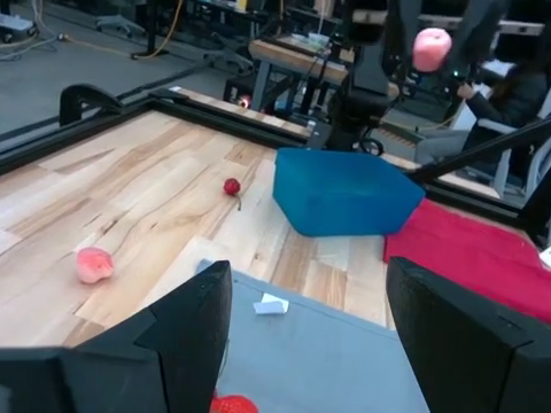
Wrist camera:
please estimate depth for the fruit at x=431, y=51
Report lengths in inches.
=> about 12 in
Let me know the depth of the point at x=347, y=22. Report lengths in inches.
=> about 16 in
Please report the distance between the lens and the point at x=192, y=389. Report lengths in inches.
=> about 3 in
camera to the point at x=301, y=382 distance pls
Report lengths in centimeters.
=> about 29 cm
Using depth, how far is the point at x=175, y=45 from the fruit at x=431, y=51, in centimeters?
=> about 467 cm
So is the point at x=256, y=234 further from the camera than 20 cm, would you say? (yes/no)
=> yes
